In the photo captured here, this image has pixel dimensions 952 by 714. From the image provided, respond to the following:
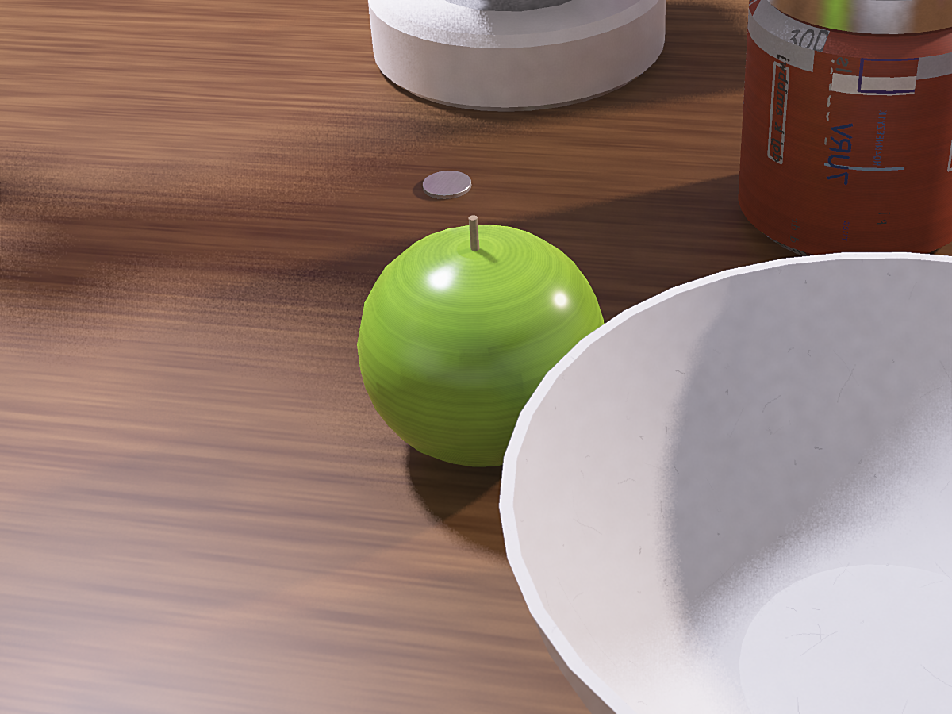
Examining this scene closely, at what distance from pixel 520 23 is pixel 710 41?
0.345ft

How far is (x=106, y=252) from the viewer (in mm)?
555

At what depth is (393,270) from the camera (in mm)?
422

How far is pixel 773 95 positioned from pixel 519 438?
204mm

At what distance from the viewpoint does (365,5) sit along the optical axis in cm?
73.0

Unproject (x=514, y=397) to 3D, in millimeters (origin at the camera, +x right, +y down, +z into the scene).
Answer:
(11, 11, 404)

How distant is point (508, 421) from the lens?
0.407 meters

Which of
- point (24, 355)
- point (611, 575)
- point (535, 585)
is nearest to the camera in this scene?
point (535, 585)

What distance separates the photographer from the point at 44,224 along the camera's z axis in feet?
1.884

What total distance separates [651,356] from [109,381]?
0.194 m

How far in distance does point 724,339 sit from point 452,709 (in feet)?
0.406

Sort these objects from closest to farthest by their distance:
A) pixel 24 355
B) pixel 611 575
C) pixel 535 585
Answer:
pixel 535 585 → pixel 611 575 → pixel 24 355

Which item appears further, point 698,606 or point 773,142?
point 773,142

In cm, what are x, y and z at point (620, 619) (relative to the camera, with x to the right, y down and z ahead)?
(3.6, 6.4, 36.2)

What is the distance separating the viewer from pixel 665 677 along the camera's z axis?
0.357 metres

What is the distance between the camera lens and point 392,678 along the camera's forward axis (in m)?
0.378

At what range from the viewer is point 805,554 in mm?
398

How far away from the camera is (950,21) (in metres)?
0.464

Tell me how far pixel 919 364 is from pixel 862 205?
10.5 centimetres

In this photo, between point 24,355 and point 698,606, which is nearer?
point 698,606

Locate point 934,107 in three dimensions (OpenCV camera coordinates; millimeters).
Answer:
(148, -81, 477)

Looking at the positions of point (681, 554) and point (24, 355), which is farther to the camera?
point (24, 355)

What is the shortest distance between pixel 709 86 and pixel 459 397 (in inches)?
11.33
